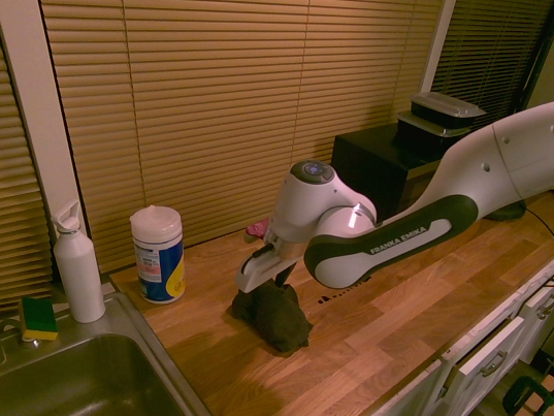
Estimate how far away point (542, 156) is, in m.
0.49
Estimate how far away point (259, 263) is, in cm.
74.3
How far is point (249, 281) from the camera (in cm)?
75.6
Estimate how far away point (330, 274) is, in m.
0.63
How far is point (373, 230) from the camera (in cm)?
59.1
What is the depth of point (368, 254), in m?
0.60
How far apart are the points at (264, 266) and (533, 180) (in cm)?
43.3
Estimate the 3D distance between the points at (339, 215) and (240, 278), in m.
0.23
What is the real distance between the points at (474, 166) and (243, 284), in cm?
43.0
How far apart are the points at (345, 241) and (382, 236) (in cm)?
5.6
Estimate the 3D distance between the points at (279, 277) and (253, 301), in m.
0.09
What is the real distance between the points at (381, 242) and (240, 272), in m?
0.28
